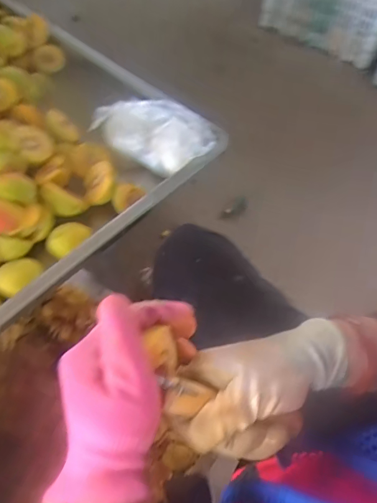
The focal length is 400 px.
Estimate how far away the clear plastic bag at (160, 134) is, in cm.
64.7
